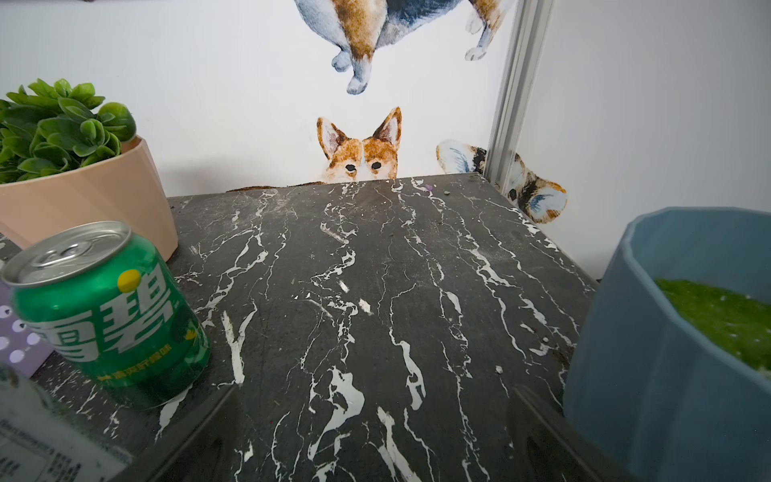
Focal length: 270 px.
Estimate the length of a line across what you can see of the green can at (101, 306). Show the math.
Physical size ≈ 12.0 cm
Edges: (58, 233), (158, 404)
Apparent size = sqrt((158 - 58)^2 + (404 - 233)^2) = 198 px
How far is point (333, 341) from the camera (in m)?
0.233
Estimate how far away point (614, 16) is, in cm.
29.7
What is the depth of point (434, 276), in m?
0.289
